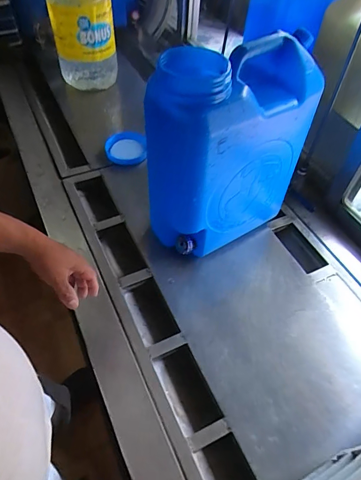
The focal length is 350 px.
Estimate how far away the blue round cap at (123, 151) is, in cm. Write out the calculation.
Endpoints: (104, 149), (146, 149)
Real size ≈ 12.6 cm
Apparent size = 146 − 104 = 42 px
Distance = focal length × real size ÷ apparent size = 350 × 12.6 ÷ 42 = 105.0 cm
